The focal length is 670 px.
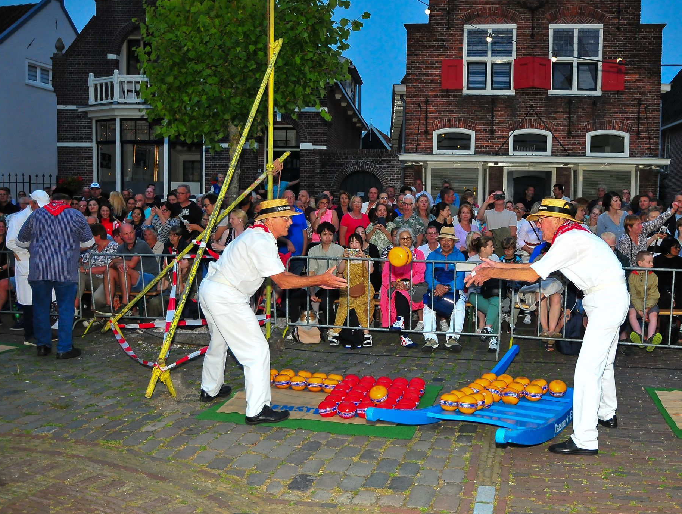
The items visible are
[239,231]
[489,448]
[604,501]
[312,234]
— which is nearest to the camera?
[604,501]

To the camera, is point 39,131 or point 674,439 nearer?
point 674,439

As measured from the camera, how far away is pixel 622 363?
8.70 metres

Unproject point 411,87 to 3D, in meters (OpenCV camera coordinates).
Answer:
(2.16, -5.20, 20.51)

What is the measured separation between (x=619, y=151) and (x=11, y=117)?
24.2m

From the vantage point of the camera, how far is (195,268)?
7.34m

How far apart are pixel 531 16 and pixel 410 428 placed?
17.2 meters

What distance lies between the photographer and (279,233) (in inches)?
251

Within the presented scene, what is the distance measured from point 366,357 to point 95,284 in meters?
4.45

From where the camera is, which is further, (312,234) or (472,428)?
(312,234)

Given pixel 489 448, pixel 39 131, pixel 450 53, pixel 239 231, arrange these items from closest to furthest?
1. pixel 489 448
2. pixel 239 231
3. pixel 450 53
4. pixel 39 131

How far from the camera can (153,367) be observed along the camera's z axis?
6.90m

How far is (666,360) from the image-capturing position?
8.96 metres

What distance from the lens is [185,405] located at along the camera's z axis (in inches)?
268

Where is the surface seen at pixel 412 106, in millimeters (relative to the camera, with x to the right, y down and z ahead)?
(2198, -4628, 20558)

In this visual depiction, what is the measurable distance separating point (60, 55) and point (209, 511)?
76.2 ft

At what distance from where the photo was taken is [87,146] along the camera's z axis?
2380 cm

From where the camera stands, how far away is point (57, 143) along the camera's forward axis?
24349 mm

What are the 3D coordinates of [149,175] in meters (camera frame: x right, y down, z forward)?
(-6.74, -2.86, 23.43)

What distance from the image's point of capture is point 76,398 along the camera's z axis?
7.04 meters

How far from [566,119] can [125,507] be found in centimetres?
1862

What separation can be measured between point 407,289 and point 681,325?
4090 millimetres

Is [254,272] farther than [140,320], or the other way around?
[140,320]
